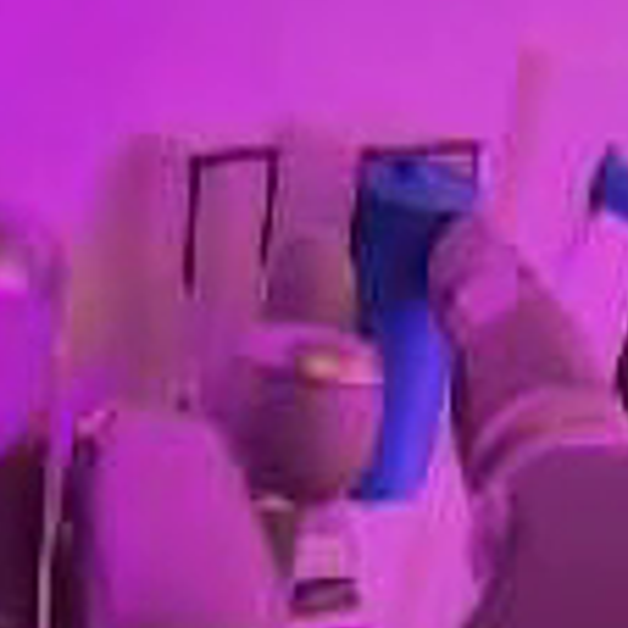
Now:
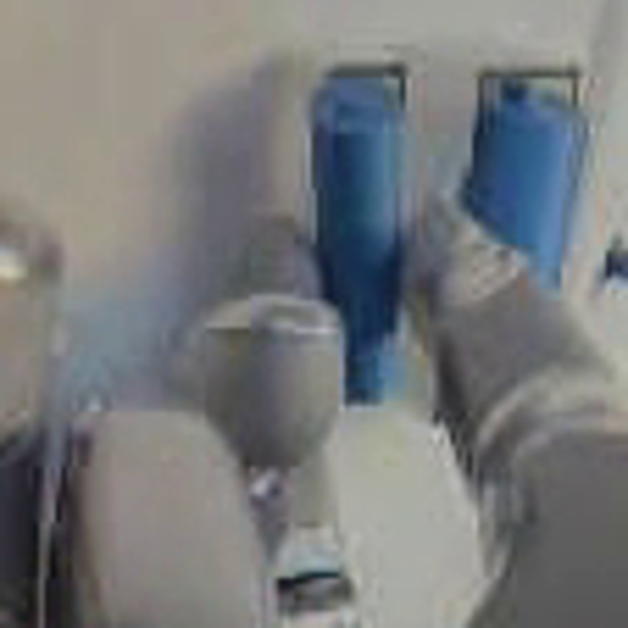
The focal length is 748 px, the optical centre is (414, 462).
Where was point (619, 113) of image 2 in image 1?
[534, 182]
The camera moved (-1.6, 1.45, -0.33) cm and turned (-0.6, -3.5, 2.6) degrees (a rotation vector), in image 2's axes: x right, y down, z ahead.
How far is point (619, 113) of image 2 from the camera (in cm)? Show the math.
Same point in image 1: (534, 182)
Lens distortion: too large to triangulate
Estimated depth ≈ 22.7 cm
